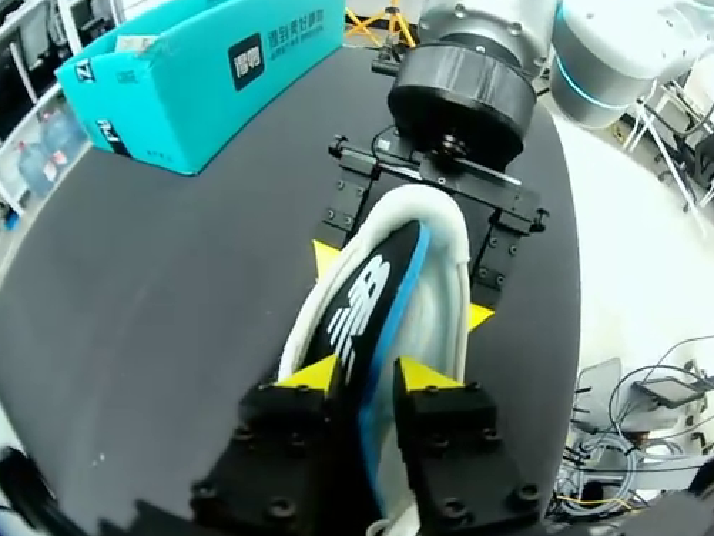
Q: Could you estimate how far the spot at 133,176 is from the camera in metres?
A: 0.28 metres
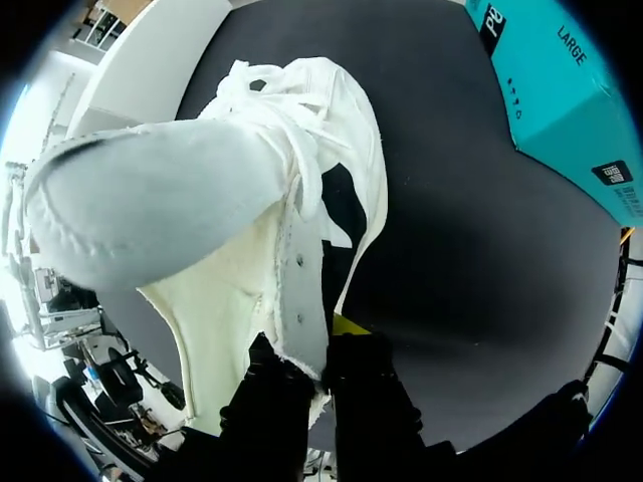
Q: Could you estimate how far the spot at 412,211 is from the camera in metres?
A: 0.15 metres
